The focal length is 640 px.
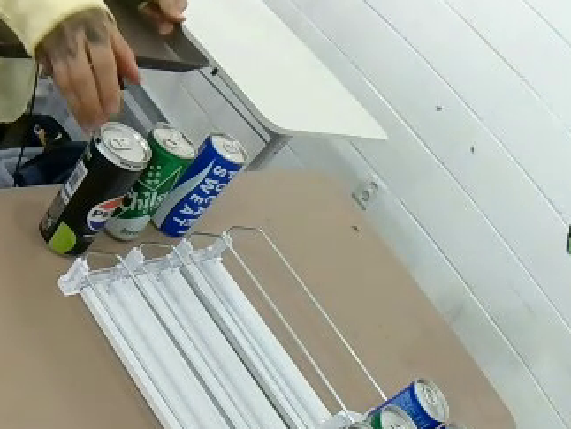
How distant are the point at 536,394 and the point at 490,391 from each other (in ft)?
3.25

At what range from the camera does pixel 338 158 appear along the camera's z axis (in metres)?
2.21

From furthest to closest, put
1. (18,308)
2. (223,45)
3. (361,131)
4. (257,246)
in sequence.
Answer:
(361,131) > (223,45) > (257,246) > (18,308)

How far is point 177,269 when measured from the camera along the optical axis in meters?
0.70

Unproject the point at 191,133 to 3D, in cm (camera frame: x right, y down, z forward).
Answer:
(-36.6, -32.6, 251.3)

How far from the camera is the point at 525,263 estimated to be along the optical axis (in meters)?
1.88

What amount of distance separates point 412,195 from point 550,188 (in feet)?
1.50

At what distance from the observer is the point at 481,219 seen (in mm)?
1951

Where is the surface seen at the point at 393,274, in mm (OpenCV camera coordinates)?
(185, 99, 1080)

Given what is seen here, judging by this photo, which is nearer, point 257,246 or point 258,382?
point 258,382

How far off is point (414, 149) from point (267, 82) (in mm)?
831

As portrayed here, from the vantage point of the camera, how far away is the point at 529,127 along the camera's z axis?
1.85 metres

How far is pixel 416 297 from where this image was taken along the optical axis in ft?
3.55

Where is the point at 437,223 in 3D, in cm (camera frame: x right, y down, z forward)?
(49.1, 2.1, 203.5)

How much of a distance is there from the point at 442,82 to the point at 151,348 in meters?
1.62

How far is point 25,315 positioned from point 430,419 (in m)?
0.39

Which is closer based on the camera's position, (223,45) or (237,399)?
(237,399)

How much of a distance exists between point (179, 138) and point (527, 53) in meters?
1.51

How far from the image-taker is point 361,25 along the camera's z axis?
2.11 metres

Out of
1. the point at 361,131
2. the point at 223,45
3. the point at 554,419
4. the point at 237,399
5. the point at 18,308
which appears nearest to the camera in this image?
the point at 18,308

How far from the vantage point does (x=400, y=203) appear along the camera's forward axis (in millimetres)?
2101

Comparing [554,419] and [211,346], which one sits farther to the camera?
[554,419]

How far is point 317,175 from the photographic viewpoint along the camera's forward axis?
114.7 cm
